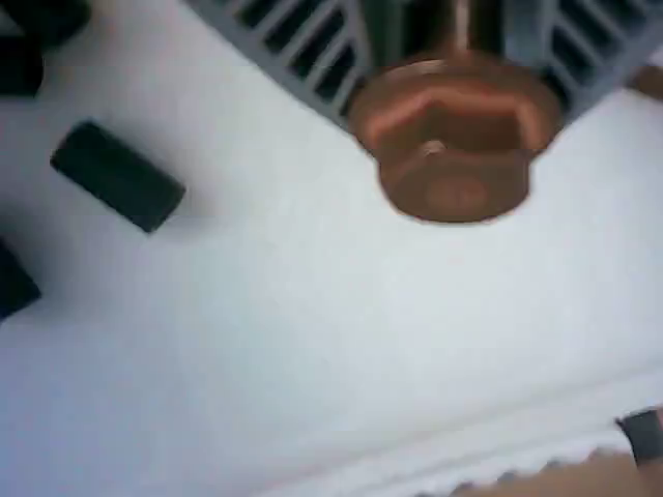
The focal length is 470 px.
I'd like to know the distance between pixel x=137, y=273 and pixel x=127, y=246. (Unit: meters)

0.015 meters

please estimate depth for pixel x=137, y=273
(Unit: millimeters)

242 millimeters

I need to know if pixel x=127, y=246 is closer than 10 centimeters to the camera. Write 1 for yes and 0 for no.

0

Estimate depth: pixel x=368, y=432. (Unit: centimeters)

23.8 centimeters

